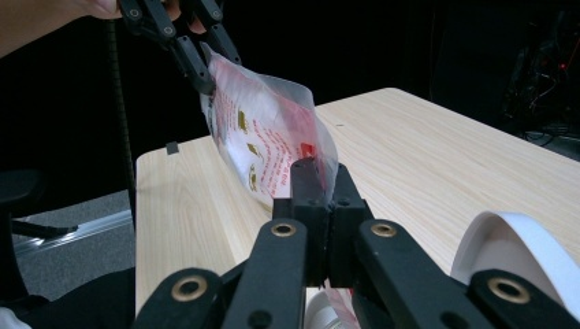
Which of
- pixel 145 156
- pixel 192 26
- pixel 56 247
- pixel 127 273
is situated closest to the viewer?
pixel 192 26

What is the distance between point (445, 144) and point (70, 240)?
4.785 ft

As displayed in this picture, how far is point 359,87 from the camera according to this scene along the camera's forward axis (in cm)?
152.7

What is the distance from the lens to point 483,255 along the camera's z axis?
14.7 centimetres

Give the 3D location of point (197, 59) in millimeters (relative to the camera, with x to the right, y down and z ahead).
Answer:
(-64, -73, 207)

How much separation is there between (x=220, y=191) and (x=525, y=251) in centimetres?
38.4

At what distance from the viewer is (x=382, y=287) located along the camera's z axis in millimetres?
59

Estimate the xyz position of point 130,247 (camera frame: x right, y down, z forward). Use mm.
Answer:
(-640, 335, 1190)

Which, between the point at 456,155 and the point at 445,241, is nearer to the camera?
the point at 445,241

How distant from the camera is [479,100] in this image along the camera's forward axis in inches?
56.02

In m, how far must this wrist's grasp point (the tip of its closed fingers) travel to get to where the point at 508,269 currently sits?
0.099

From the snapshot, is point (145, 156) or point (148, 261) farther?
point (145, 156)

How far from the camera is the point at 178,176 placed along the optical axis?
0.490m

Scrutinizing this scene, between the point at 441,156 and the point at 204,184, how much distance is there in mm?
372

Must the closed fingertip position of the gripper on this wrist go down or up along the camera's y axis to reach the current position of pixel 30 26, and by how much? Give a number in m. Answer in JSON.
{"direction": "up", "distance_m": 0.146}

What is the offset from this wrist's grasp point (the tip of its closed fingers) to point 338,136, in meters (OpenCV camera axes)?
(0.081, -0.058, 0.436)

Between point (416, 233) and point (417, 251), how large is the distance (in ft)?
1.019

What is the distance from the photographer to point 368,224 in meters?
0.074

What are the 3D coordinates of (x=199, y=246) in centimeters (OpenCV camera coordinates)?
(-10.9, 9.9, 35.9)

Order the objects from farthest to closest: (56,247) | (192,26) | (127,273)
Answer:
(56,247) > (127,273) > (192,26)

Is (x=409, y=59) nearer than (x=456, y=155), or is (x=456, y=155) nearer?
(x=456, y=155)

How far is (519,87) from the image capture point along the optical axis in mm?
1503

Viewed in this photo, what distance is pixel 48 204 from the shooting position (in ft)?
4.145

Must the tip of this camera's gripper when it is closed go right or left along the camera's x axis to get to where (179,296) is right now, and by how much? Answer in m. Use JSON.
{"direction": "left", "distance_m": 0.029}

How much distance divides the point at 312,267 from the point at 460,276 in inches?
4.68

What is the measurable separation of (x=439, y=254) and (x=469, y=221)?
6.9 cm

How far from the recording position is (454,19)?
1328 mm
